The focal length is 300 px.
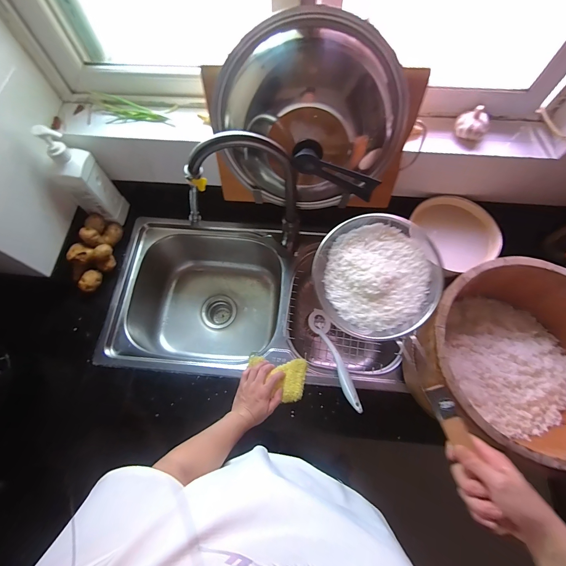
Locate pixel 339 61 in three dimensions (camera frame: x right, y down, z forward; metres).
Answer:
(0.098, -0.389, 0.536)

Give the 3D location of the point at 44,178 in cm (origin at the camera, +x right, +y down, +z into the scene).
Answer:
(-52.4, -23.0, 65.2)

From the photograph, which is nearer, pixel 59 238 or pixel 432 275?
pixel 432 275

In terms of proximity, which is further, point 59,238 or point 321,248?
point 59,238

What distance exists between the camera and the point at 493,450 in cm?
38.7

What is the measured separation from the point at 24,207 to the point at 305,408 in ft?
2.42

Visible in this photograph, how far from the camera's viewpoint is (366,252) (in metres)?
0.54

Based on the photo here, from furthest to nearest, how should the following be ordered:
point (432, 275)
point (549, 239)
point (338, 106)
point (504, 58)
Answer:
point (549, 239), point (504, 58), point (338, 106), point (432, 275)

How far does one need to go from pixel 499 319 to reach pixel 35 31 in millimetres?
1066

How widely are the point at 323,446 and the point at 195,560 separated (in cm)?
43.8

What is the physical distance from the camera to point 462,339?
0.59 metres

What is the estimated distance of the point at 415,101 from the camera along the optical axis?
0.55 meters

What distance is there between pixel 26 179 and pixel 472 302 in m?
0.95

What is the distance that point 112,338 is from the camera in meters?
0.74

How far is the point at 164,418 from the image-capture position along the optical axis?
660 mm

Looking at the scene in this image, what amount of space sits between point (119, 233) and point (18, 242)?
23.1cm

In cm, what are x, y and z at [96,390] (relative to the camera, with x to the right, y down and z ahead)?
(-42.8, 24.6, 67.7)

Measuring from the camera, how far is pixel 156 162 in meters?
0.76

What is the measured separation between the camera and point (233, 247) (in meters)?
0.96

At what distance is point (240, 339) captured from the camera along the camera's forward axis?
3.060 feet

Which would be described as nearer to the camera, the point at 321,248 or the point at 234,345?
the point at 321,248

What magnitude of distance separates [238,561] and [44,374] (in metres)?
0.67

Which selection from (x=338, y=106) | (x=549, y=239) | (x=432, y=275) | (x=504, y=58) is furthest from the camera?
(x=549, y=239)
